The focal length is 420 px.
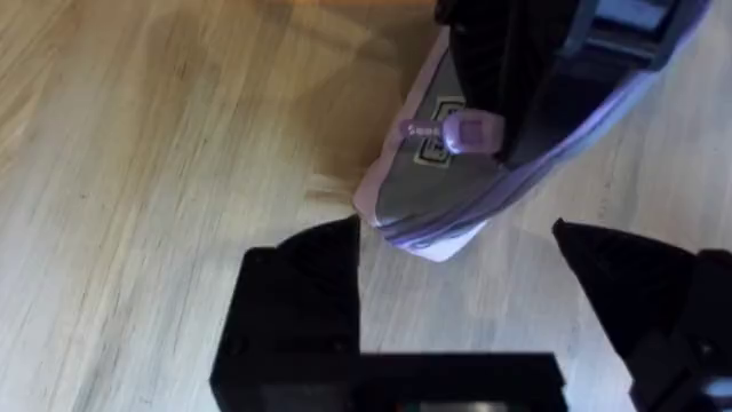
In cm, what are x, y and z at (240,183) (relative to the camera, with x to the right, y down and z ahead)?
(-7.8, -1.7, 26.8)

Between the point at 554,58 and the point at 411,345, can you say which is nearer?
the point at 554,58

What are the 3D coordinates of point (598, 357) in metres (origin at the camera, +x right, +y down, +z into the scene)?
(0.144, 0.090, 0.255)

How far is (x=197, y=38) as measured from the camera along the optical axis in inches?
11.07

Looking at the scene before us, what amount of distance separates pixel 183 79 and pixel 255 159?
0.242ft

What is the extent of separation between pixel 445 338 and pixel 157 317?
0.177 metres

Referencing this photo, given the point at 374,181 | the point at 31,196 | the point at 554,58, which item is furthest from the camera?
the point at 31,196

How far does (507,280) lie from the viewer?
0.261 m

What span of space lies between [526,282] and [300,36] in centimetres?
21.9

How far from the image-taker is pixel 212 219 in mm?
264

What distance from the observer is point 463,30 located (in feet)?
0.552

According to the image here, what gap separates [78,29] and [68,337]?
0.661 feet

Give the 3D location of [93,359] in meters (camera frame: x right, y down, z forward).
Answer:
(-0.163, 0.090, 0.251)

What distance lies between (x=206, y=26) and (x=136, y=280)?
0.568 ft

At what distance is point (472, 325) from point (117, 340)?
0.713 feet

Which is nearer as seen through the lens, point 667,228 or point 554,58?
point 554,58

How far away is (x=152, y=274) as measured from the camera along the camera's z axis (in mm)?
259

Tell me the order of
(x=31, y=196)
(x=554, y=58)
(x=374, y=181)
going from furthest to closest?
(x=31, y=196)
(x=374, y=181)
(x=554, y=58)

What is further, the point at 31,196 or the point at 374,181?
the point at 31,196

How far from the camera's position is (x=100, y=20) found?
28.2 centimetres

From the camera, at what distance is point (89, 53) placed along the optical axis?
279 mm

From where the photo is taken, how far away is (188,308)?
0.256 meters

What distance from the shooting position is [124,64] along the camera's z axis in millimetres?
278
